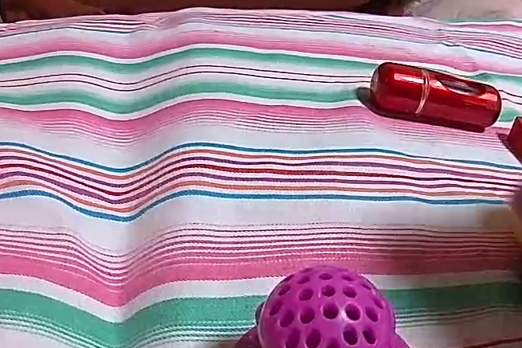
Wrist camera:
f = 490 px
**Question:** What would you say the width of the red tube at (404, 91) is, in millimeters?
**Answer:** 27 millimeters

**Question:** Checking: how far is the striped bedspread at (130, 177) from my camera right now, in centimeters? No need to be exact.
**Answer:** 19 centimeters

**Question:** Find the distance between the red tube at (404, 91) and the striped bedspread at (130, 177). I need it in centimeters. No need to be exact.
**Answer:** 14 centimeters

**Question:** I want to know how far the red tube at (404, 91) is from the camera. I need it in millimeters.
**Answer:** 236 millimeters

